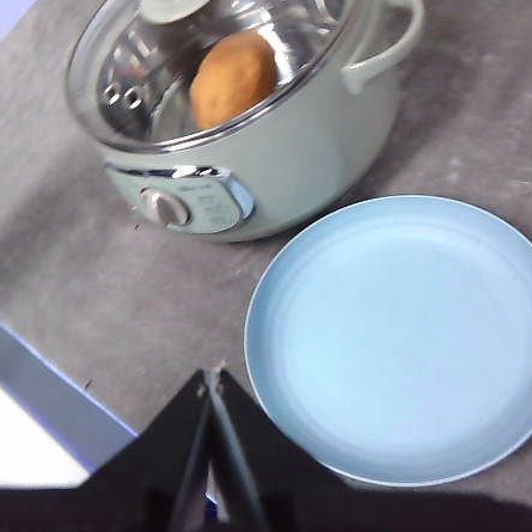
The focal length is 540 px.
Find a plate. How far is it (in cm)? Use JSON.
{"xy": [408, 328], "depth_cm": 36.6}
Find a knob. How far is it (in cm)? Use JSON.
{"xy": [166, 209], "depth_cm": 39.4}
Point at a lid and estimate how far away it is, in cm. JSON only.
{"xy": [142, 48], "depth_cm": 46.9}
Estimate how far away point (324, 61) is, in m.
0.332
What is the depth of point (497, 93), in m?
0.426
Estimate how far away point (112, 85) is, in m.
0.450
